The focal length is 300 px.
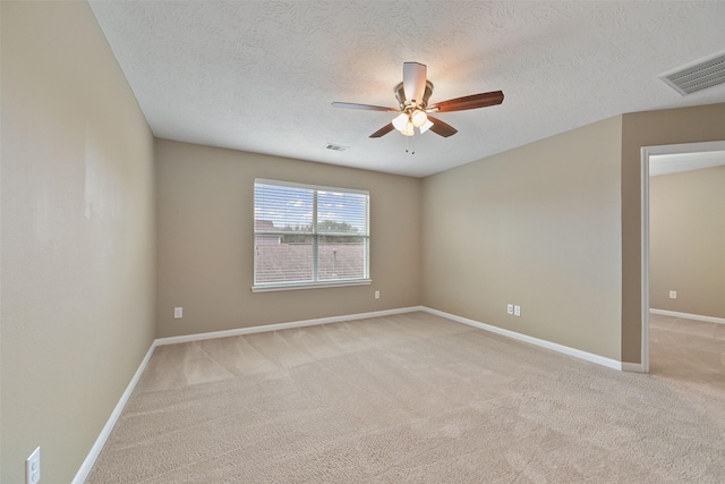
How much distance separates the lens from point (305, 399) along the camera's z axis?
7.77 ft

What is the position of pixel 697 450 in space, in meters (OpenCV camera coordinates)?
(1.97, 1.23, 1.76)

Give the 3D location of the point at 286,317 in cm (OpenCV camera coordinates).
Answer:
(-110, 110, 433)

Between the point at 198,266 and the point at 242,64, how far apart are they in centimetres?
260

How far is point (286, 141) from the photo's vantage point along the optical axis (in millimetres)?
3656

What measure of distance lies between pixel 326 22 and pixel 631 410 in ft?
11.0

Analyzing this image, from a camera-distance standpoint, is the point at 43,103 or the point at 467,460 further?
the point at 467,460

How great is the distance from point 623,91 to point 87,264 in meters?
3.99

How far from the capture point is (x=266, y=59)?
2.07 metres

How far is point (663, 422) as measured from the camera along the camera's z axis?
204cm

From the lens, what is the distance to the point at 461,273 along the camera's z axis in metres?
4.74

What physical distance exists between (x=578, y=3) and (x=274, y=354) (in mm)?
3715

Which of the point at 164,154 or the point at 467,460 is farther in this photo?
the point at 164,154

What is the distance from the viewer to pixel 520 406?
225 centimetres

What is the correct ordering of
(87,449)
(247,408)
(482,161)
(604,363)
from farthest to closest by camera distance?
(482,161), (604,363), (247,408), (87,449)

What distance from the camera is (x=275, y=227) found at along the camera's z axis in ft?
14.1

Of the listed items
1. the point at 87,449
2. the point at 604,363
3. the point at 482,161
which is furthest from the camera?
the point at 482,161

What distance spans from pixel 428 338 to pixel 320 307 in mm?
1679

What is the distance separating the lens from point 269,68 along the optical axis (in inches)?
85.7

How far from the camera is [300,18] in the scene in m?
1.71

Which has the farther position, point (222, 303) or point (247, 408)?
point (222, 303)

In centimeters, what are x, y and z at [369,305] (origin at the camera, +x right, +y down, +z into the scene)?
(12, 107, 506)

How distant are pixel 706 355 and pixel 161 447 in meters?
5.15
